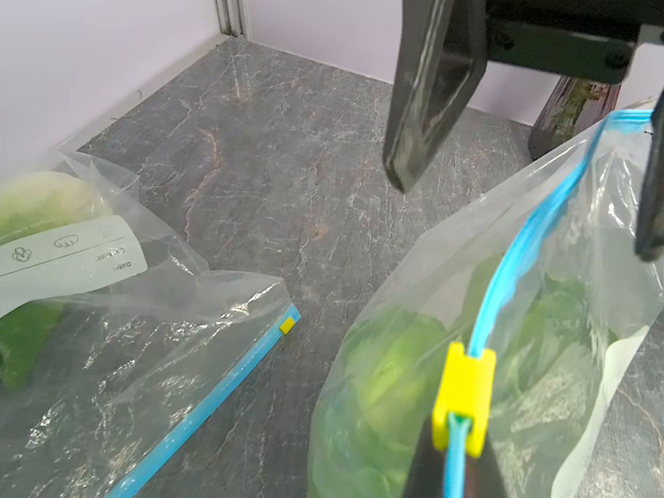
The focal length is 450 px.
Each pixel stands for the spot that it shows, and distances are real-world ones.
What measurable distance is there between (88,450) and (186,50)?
56.7cm

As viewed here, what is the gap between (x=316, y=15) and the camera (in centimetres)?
75.4

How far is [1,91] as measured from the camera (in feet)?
1.851

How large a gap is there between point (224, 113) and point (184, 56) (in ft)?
0.535

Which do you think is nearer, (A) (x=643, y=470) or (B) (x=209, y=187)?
(A) (x=643, y=470)

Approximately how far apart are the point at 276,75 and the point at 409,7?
0.639 metres

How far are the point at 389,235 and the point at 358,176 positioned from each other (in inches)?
3.89

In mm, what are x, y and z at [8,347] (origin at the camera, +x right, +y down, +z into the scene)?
(-220, 61, 401)

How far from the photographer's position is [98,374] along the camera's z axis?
444 mm

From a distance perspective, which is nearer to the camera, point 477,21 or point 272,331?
point 477,21

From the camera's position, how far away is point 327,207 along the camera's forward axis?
1.798ft

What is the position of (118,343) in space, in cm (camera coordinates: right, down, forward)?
(-17.3, 7.1, 45.9)

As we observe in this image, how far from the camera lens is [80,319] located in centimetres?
47.5

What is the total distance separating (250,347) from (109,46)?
1.455 ft

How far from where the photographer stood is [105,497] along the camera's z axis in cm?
38.9

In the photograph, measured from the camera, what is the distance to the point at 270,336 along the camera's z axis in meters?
0.446

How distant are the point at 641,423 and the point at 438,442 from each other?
1.347 ft

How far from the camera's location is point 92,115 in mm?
658

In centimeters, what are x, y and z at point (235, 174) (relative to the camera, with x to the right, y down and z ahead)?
(-10.9, -8.7, 58.4)

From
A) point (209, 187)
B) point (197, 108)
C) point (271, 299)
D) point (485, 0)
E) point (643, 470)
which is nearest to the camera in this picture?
point (485, 0)

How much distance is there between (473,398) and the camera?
0.090m

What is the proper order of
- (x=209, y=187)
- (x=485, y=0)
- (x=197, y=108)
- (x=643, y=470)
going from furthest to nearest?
1. (x=197, y=108)
2. (x=209, y=187)
3. (x=643, y=470)
4. (x=485, y=0)

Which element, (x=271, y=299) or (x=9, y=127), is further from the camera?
(x=9, y=127)
